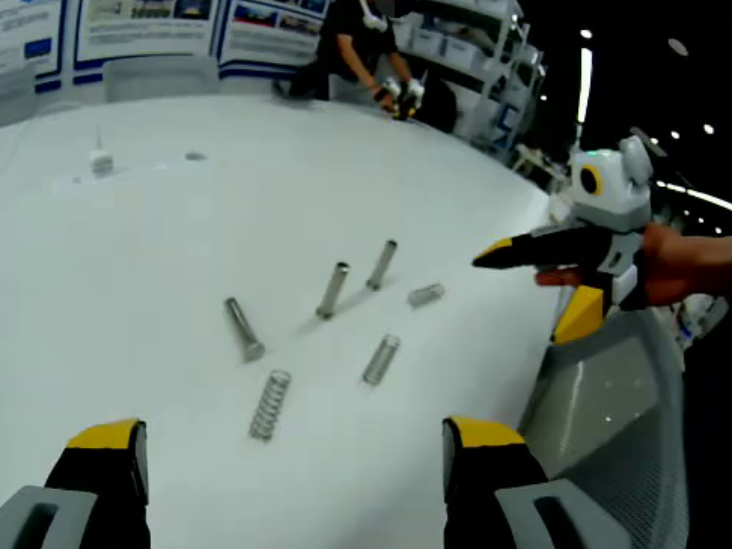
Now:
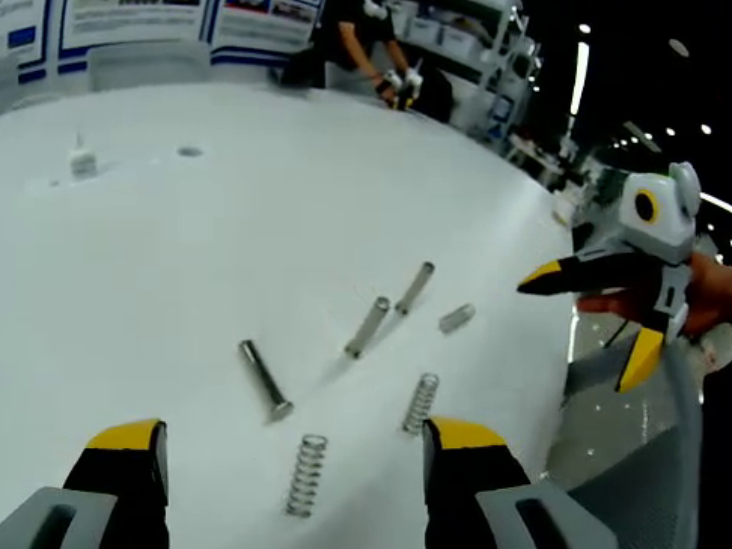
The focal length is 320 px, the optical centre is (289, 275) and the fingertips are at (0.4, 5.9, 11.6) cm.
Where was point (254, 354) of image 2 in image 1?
[235, 309]
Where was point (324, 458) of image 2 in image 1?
[287, 391]
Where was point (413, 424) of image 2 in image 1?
[372, 376]
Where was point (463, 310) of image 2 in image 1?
[432, 288]
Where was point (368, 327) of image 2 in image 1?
[333, 290]
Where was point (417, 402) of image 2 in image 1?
[379, 358]
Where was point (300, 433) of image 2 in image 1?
[268, 371]
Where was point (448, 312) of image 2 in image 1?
[417, 288]
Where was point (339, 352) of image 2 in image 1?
[311, 313]
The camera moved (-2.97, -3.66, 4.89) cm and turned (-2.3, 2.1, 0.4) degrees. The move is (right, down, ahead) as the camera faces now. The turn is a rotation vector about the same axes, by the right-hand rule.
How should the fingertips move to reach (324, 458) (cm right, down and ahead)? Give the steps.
Same point in image 1: (287, 391)
Lens distortion: too large to triangulate
Estimated depth: about 17.8 cm
Right of the camera: about 2.2 cm
Down from the camera: about 11.6 cm
Offset = (right, down, depth) - fingertips = (2.2, 11.6, 17.8) - (0.4, 5.9, 11.6) = (1.8, 5.7, 6.2) cm
Would closing now pinch that exact spot? no
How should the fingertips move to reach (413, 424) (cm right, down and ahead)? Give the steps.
Same point in image 1: (372, 376)
Lens distortion: too large to triangulate
Estimated depth: about 19.9 cm
Right of the camera: about 8.9 cm
Down from the camera: about 10.7 cm
Offset = (right, down, depth) - fingertips = (8.9, 10.7, 19.9) - (0.4, 5.9, 11.6) = (8.5, 4.8, 8.3) cm
Would closing now pinch that exact spot? no
